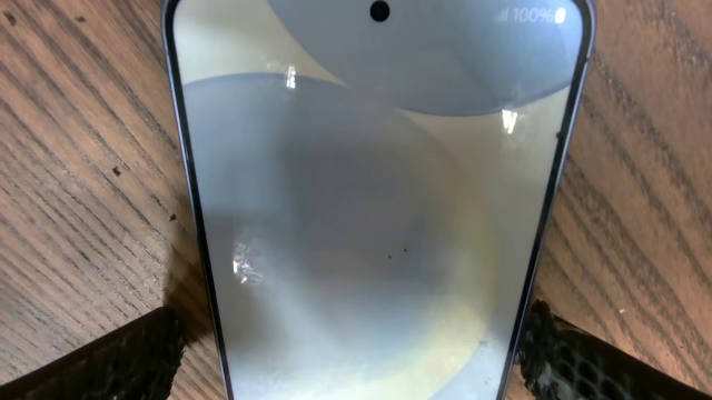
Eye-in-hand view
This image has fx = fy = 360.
Fingertips to the phone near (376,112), what's the distance?
About 5.6 cm.
